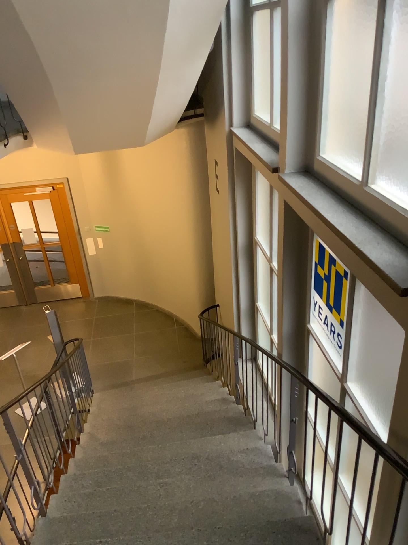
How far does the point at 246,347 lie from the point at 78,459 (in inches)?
69.4

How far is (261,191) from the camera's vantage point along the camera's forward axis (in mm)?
4113

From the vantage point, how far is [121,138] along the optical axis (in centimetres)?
463

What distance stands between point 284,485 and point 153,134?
3.56 m

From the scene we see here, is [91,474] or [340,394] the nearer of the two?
[340,394]

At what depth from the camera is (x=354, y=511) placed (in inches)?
79.4

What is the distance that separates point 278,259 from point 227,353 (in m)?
1.47

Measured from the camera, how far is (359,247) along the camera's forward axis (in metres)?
1.91

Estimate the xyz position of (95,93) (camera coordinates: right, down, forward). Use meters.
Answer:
(-0.80, -1.28, 3.35)

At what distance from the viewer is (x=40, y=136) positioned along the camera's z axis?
4.42m

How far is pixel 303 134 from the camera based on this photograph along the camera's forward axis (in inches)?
111

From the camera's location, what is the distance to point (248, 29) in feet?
13.0

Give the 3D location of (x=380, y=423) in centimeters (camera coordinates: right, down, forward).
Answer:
(91, 80, 230)

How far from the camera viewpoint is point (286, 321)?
3588mm

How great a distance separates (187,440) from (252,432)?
1.90ft

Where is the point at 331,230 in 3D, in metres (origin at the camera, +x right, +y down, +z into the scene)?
(0.60, -0.17, 2.11)

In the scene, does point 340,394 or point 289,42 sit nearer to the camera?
point 289,42

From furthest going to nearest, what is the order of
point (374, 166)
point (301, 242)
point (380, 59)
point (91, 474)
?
point (91, 474)
point (301, 242)
point (374, 166)
point (380, 59)

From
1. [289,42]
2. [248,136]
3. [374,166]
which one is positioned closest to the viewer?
[374,166]

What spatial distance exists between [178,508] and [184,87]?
124 inches

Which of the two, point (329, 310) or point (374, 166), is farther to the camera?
point (329, 310)

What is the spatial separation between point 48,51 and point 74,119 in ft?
3.80

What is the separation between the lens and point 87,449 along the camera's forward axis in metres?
3.89
